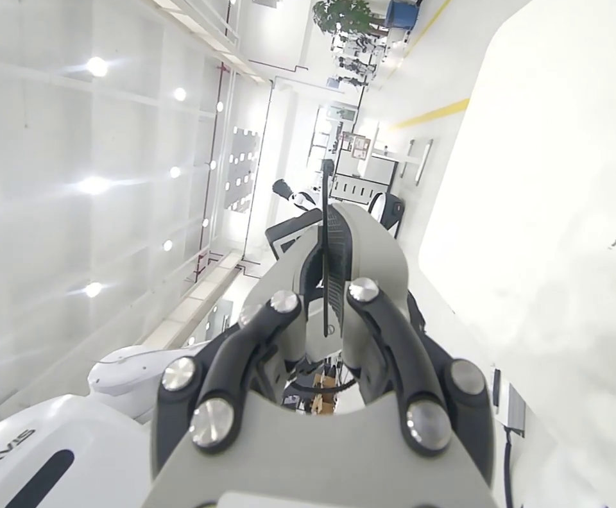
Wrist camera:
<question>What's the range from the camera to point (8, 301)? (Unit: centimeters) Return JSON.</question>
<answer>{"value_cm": 419}</answer>
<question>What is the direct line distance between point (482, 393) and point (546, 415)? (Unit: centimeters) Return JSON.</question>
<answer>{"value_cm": 37}</answer>
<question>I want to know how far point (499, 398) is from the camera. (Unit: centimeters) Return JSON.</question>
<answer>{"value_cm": 120}</answer>
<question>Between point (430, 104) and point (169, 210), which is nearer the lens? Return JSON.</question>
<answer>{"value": "point (430, 104)"}</answer>
